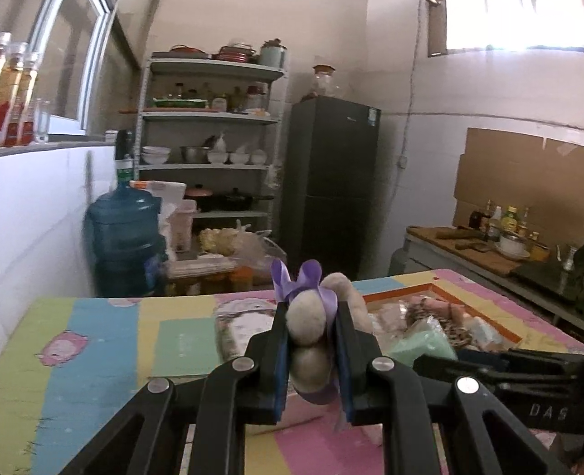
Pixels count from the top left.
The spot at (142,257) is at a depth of 836 millimeters.
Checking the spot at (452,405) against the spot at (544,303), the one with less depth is the spot at (452,405).
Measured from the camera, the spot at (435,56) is 1526 millimeters away.
